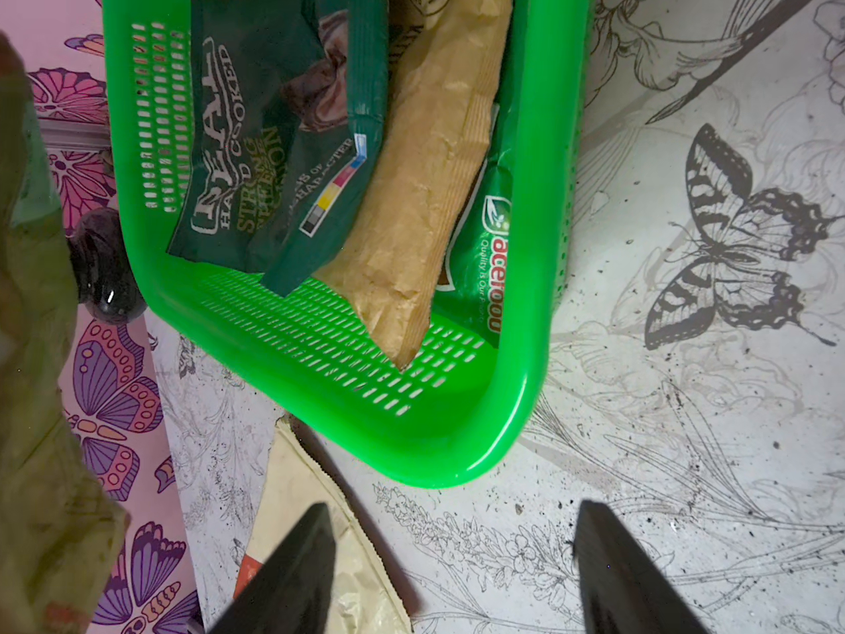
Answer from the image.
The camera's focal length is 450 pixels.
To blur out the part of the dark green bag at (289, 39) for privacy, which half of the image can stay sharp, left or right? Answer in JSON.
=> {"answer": "right"}
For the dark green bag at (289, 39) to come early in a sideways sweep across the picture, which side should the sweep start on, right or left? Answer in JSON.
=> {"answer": "left"}
